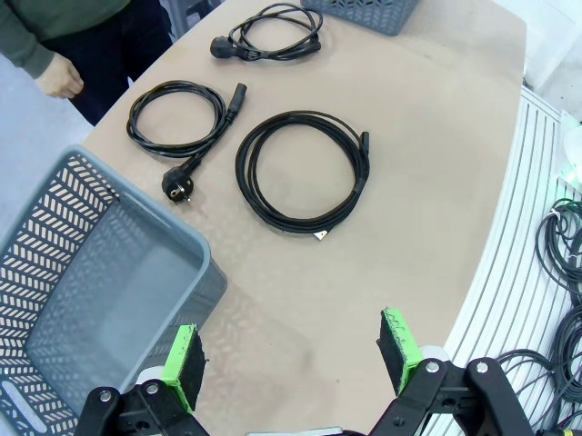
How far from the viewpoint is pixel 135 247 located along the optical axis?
0.386 meters

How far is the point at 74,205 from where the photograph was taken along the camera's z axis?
0.338 m

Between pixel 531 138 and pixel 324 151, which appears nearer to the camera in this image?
pixel 324 151

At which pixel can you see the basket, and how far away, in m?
[55, 246], 0.336 m

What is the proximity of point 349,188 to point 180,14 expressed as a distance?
1338mm

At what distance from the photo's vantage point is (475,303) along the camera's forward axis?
517mm

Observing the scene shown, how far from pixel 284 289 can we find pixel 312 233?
0.074 meters

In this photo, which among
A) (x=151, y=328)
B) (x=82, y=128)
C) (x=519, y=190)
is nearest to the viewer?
(x=151, y=328)

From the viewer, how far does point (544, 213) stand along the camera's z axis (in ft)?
1.862

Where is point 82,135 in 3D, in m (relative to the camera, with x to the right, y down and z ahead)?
(-1.112, -0.516, 1.398)

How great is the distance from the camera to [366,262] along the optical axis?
0.384 metres

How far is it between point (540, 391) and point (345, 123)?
61.6cm

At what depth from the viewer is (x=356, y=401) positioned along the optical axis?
338 millimetres

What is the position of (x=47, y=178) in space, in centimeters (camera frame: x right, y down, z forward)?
(-27.0, -6.2, 28.1)

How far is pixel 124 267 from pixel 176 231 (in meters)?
0.140

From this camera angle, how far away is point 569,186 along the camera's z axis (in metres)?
0.584

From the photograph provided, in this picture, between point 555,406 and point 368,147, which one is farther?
point 555,406

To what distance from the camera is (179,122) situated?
44.1 cm
